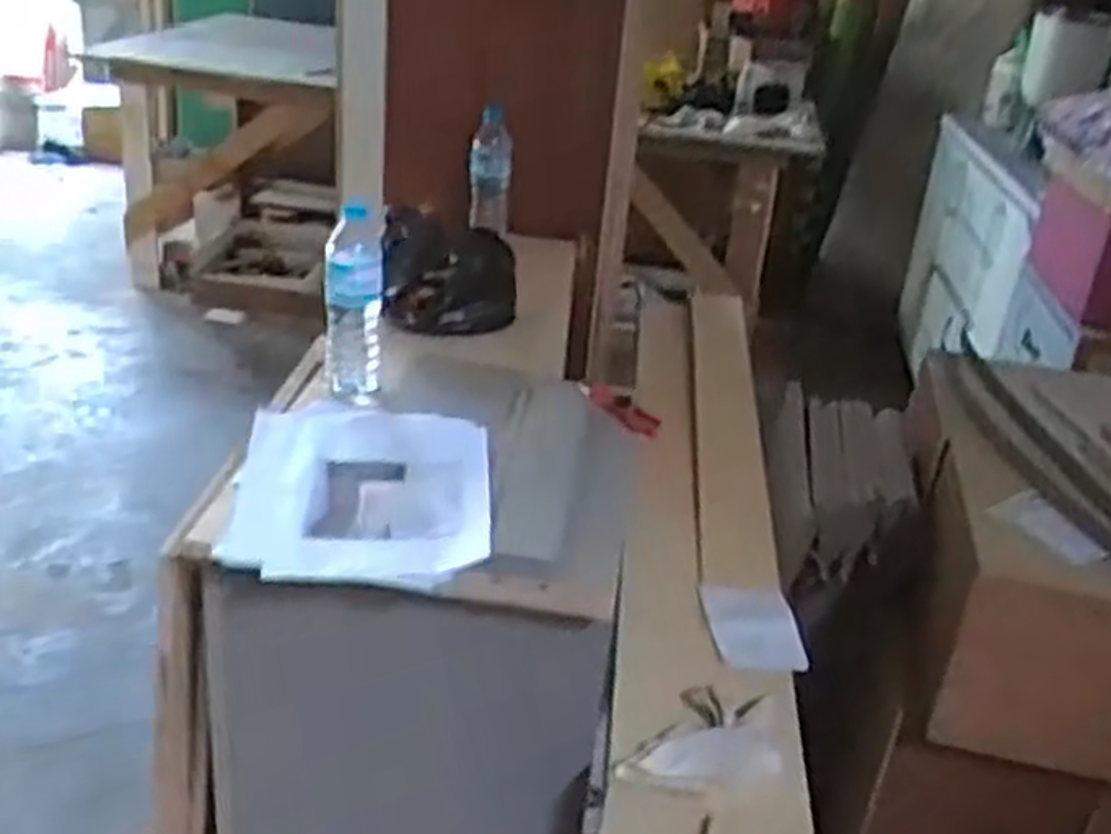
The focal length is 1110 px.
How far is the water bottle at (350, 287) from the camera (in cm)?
132.5
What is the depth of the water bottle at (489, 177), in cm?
183.8
